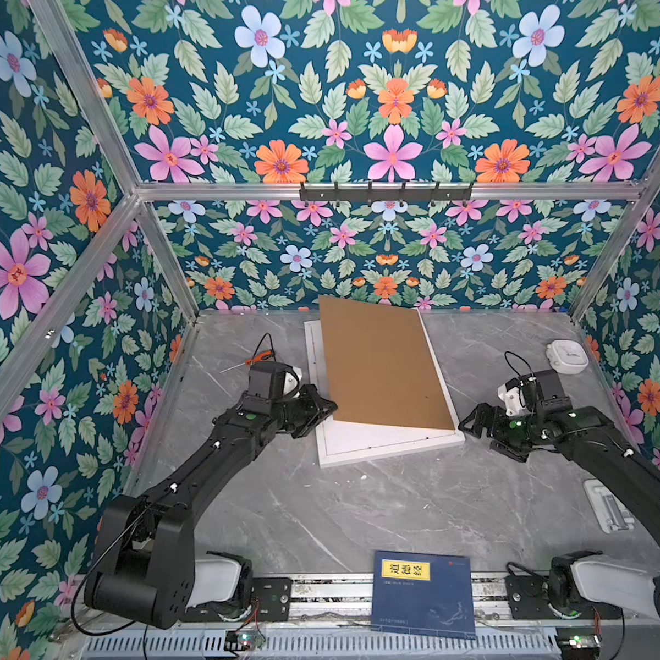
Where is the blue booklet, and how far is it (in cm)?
(428, 594), 75.0 cm
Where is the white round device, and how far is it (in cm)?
(565, 357), 107.4 cm
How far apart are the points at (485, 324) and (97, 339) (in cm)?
99.2
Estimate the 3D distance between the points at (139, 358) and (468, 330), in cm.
89.0
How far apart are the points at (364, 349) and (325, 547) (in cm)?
50.1
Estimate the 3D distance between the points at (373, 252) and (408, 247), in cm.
9.8
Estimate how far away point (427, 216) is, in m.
1.019
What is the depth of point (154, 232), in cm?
101.0
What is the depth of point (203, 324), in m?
1.219
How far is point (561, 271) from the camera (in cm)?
115.3
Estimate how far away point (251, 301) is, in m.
1.228
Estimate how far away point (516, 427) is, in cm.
72.5
